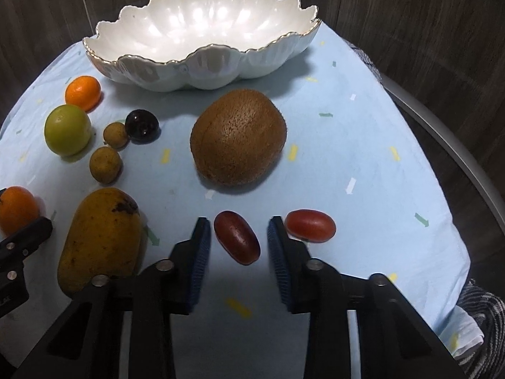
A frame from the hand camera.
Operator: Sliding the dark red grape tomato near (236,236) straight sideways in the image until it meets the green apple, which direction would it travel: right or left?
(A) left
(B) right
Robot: A
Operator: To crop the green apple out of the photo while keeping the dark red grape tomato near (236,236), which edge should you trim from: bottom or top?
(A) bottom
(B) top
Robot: B
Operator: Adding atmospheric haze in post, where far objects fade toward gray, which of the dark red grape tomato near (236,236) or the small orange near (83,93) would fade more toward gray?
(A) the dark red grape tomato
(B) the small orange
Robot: B
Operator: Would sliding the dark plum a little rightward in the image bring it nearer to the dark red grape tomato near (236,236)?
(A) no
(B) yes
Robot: B
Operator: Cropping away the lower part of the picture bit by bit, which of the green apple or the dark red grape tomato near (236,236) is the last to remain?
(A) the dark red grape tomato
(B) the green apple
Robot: B
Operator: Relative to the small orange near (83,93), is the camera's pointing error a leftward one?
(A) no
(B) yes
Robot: A
